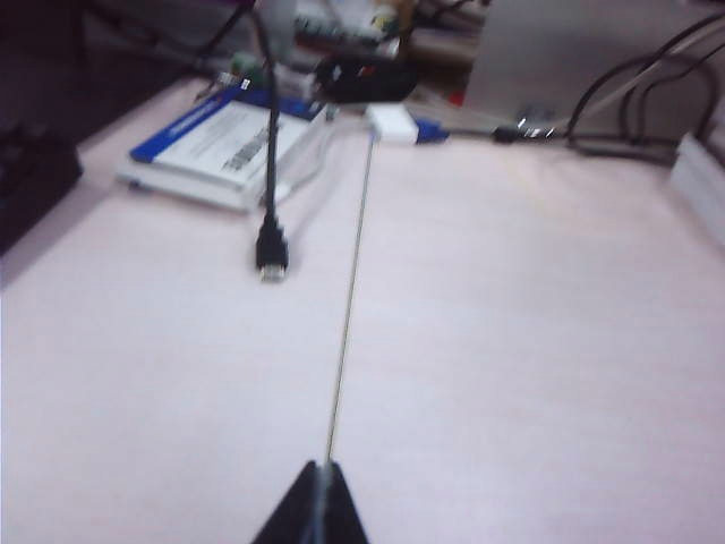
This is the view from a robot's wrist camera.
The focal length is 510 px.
1. How far left or right should I steer the arm to line up with the booklet at x=227, y=143? Tell me briefly.
10.8 cm to the left or so.
2. How much more forward travel do the fingers need to be level with the booklet at x=227, y=143? Tell me briefly.
33.9 cm.
